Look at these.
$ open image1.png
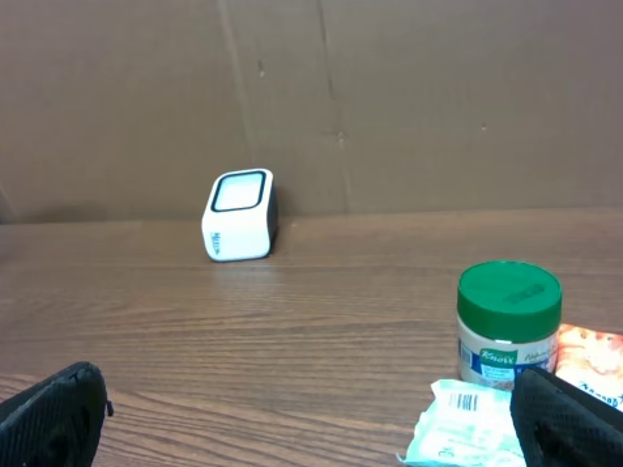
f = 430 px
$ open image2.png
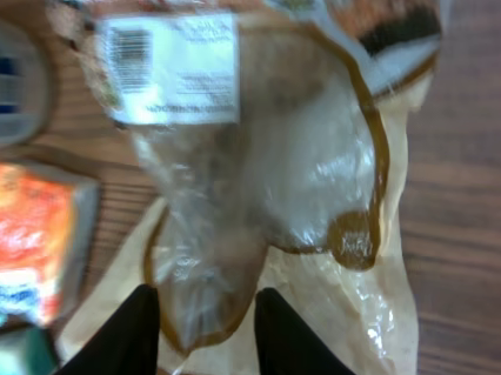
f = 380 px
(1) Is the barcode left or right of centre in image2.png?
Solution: Left.
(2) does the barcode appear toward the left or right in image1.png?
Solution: Right.
